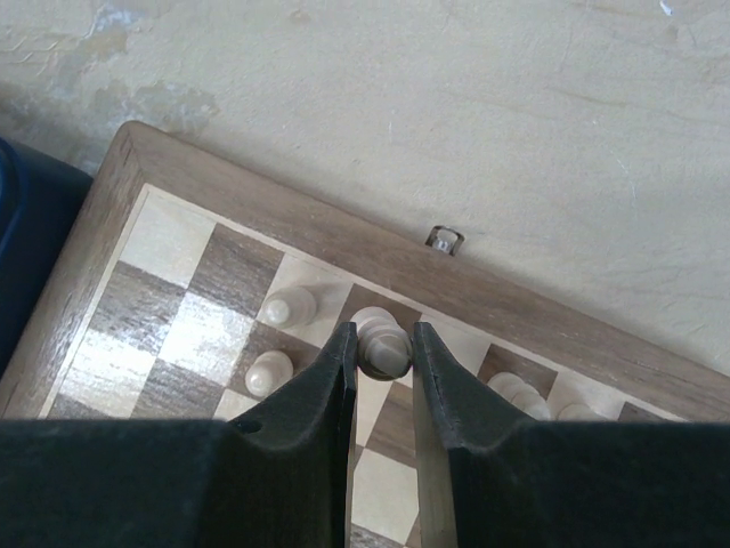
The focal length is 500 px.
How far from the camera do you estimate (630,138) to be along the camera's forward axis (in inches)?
8.93

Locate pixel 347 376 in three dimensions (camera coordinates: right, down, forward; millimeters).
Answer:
(-4, 21, 104)

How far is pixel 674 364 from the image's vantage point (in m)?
0.197

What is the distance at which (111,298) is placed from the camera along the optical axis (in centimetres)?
20.6

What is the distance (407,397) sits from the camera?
7.91 inches

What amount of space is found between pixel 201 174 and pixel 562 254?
16.3 cm

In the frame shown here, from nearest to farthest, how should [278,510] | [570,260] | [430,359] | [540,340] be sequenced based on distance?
1. [278,510]
2. [430,359]
3. [540,340]
4. [570,260]

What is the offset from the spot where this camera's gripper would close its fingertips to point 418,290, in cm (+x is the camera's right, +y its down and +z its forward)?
(1.5, -1.1, 5.3)

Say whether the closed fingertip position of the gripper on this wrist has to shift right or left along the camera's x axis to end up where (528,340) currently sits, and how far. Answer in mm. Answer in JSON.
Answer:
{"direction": "right", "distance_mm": 61}

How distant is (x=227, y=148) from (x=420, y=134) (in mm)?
89

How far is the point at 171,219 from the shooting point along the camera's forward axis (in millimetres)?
207

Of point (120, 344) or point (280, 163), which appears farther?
point (280, 163)

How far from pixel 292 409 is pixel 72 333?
0.162 meters

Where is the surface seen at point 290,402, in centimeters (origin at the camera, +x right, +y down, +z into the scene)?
(-1.3, 2.2, 8.6)

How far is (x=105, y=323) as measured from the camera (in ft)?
0.674

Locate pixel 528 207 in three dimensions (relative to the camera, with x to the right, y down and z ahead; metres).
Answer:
(0.076, -0.031, 0.227)

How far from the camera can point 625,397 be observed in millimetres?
197

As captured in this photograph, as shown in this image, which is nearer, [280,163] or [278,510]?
[278,510]

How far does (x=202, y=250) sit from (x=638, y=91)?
0.692 ft

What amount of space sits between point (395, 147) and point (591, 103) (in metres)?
0.095

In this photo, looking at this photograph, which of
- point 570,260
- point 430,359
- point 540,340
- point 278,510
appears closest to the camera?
point 278,510

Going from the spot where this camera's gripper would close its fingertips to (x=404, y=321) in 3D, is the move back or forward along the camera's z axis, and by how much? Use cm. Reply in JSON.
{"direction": "forward", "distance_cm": 5.3}

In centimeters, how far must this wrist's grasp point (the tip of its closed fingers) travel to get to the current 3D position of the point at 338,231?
6.8

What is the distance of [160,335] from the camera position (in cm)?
20.5

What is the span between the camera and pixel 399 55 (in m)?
0.232

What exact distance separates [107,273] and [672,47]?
27.4 cm

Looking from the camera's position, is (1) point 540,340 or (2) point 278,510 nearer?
(2) point 278,510
